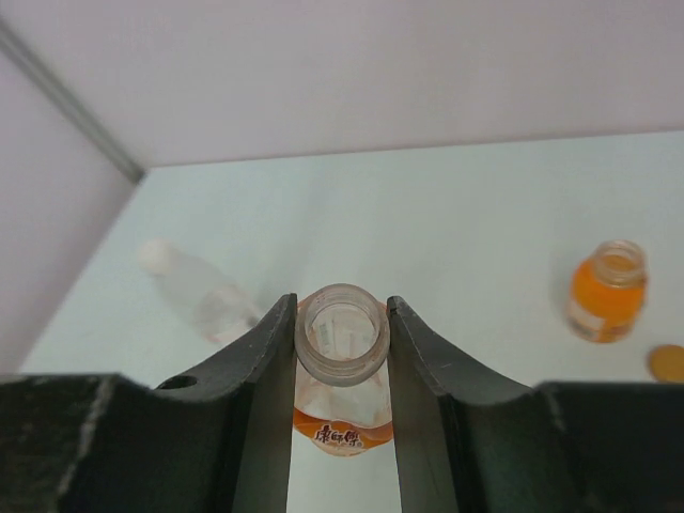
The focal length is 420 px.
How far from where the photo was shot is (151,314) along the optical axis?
64.2 centimetres

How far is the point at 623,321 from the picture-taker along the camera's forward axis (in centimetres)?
37.4

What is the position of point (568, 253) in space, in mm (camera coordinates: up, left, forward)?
(6, -258, 484)

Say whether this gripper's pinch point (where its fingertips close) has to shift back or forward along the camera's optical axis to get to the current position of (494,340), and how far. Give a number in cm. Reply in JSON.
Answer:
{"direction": "forward", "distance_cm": 30.3}

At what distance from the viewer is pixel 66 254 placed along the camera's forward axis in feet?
2.609

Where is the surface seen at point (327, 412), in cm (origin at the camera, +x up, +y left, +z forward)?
(-5.5, 0.7, 15.0)

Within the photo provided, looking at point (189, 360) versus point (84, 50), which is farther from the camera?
point (84, 50)

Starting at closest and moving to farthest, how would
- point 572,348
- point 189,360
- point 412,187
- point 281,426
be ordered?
point 281,426 < point 572,348 < point 189,360 < point 412,187

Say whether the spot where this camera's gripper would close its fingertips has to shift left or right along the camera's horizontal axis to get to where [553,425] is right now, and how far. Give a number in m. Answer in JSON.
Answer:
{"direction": "right", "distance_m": 0.019}

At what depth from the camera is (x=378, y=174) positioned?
655mm

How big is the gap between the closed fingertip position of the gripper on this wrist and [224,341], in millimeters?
343

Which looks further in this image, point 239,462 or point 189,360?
point 189,360

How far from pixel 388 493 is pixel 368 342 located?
1.105 feet

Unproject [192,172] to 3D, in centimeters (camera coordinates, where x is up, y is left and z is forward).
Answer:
(17.2, 30.6, 82.8)

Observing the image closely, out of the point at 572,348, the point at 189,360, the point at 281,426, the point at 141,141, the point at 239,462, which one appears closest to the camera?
the point at 239,462

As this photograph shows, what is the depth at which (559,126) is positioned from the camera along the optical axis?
57.9 centimetres

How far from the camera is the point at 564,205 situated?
0.521 m

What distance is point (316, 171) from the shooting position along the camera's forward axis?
0.705 metres

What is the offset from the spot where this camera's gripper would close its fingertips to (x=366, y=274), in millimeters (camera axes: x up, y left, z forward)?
(-3, -27, 405)

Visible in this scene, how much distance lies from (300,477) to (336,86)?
519mm

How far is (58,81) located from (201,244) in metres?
0.409

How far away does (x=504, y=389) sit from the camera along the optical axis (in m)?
0.071

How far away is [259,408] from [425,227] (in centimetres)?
51.0

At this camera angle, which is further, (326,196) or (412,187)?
(326,196)

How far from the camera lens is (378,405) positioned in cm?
14.6

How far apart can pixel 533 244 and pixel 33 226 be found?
821mm

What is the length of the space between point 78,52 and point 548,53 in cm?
72.2
